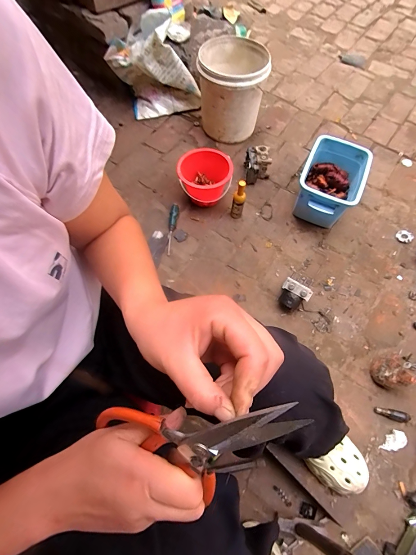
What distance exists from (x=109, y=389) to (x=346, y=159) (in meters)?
1.064

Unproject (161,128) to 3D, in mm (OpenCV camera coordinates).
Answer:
(-196, -626, 1249)

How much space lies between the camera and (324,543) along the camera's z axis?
44.1cm

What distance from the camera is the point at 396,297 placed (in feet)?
2.940

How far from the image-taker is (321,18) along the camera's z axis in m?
1.777

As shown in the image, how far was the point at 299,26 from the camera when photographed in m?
1.697

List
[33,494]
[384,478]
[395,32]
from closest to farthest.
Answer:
[33,494]
[384,478]
[395,32]

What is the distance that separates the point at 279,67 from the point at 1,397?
1815mm

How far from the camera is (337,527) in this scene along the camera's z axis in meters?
0.599

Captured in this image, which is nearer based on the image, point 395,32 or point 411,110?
point 411,110

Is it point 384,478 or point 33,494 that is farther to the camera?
point 384,478

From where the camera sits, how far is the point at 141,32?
3.690ft

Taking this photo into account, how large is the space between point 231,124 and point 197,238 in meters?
0.500

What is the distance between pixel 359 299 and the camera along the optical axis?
900 millimetres

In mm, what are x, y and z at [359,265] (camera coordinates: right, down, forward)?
(516, -36, 961)

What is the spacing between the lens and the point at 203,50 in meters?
1.116

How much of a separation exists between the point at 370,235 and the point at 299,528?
2.972ft

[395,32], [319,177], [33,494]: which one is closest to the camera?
[33,494]

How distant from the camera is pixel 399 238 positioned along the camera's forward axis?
101.1 centimetres

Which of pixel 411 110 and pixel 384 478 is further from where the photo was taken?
pixel 411 110

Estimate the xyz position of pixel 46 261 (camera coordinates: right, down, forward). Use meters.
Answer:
(-0.144, -0.013, 0.256)

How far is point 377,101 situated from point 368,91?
0.082 m

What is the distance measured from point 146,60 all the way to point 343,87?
958mm
